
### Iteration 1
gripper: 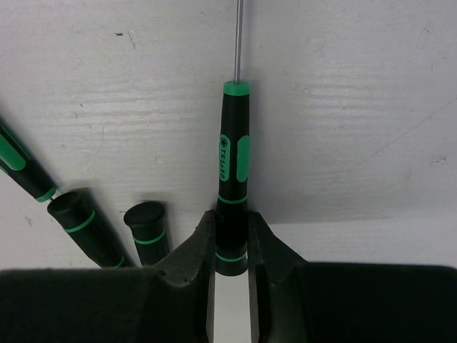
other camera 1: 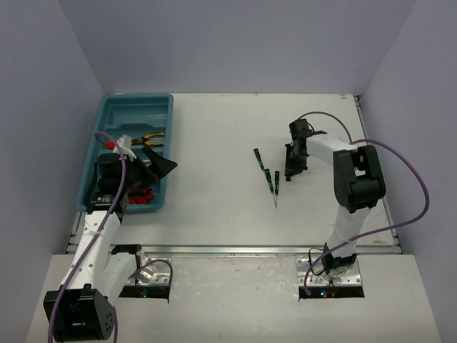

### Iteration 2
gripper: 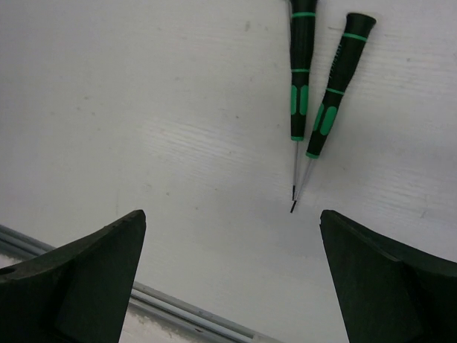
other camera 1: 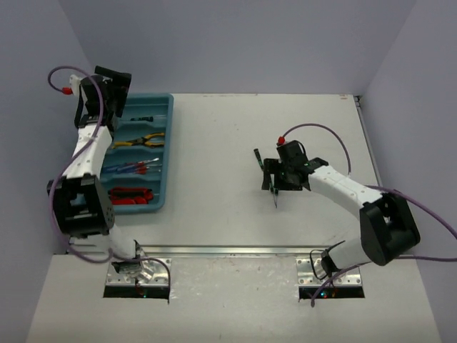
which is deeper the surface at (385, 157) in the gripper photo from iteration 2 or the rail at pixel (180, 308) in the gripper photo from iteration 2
The rail at pixel (180, 308) in the gripper photo from iteration 2
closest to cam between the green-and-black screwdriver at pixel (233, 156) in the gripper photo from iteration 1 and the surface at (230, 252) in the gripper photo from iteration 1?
The green-and-black screwdriver at pixel (233, 156) in the gripper photo from iteration 1
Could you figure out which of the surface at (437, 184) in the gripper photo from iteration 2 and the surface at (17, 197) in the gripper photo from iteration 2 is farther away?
The surface at (17, 197) in the gripper photo from iteration 2
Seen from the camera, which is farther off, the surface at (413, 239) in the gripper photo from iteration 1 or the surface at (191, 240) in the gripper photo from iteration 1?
The surface at (413, 239) in the gripper photo from iteration 1
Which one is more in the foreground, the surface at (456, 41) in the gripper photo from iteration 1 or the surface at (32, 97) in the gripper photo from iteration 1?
The surface at (456, 41) in the gripper photo from iteration 1
